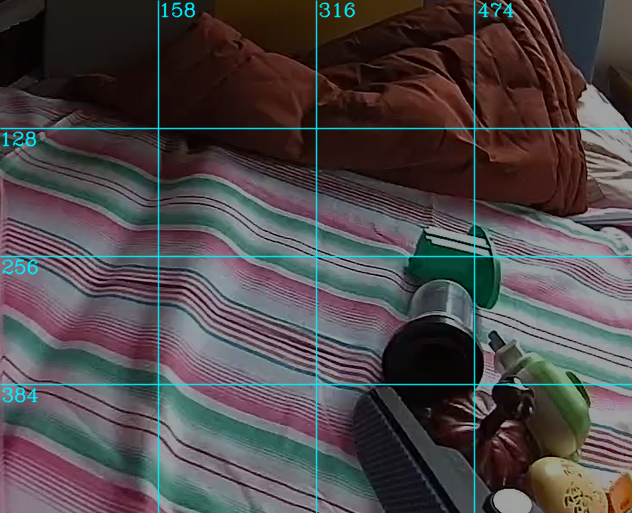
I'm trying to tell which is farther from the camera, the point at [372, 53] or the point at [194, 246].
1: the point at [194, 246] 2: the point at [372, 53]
2: the point at [372, 53]
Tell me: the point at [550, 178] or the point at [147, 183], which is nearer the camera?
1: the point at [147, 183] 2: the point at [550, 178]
1: the point at [147, 183]
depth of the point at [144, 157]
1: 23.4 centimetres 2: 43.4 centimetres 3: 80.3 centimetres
2: 43.4 centimetres
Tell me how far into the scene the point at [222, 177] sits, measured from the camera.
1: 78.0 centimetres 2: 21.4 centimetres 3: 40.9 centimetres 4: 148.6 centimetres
3: 40.9 centimetres
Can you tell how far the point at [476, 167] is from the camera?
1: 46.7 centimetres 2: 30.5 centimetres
1: 46.7 centimetres
